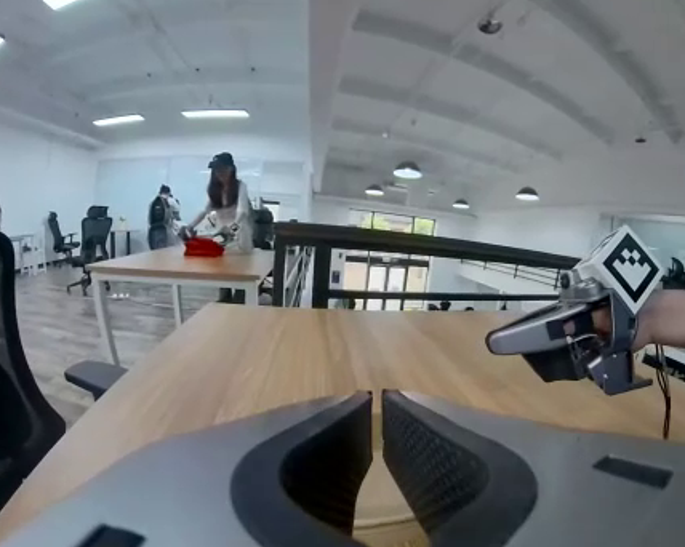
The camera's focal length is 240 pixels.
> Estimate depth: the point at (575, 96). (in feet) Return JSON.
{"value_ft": 7.6}
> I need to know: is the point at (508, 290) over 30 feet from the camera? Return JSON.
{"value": false}
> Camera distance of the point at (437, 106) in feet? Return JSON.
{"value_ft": 12.5}
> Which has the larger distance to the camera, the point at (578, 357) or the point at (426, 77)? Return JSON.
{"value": "point at (426, 77)"}
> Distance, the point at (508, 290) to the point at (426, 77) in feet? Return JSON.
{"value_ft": 17.8}
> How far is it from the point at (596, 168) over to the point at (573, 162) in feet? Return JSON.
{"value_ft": 1.9}
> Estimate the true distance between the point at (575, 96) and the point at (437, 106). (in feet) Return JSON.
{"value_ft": 8.2}
